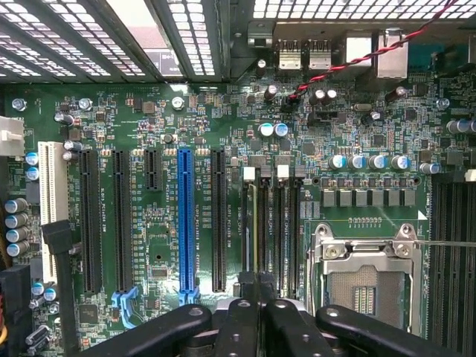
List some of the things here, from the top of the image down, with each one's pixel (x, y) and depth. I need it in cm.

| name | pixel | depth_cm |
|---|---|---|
| cylindrical capacitor | [271, 91] | 17.5 |
| cylindrical capacitor | [399, 92] | 17.6 |
| cylindrical capacitor | [317, 95] | 17.6 |
| cylindrical capacitor | [62, 118] | 17.4 |
| cylindrical capacitor | [460, 126] | 18.2 |
| black expansion slot | [120, 159] | 17.9 |
| cylindrical capacitor | [378, 161] | 18.1 |
| cylindrical capacitor | [337, 161] | 18.1 |
| cylindrical capacitor | [355, 161] | 18.1 |
| black expansion slot | [218, 162] | 18.1 |
| cylindrical capacitor | [401, 162] | 18.2 |
| white expansion slot | [52, 167] | 17.3 |
| cylindrical capacitor | [425, 168] | 18.7 |
| black expansion slot | [153, 172] | 17.9 |
| cylindrical capacitor | [13, 206] | 17.9 |
| black expansion slot | [90, 216] | 18.5 |
| cylindrical capacitor | [13, 222] | 18.0 |
| cylindrical capacitor | [13, 236] | 18.1 |
| cylindrical capacitor | [14, 250] | 18.1 |
| blue expansion slot | [188, 293] | 18.2 |

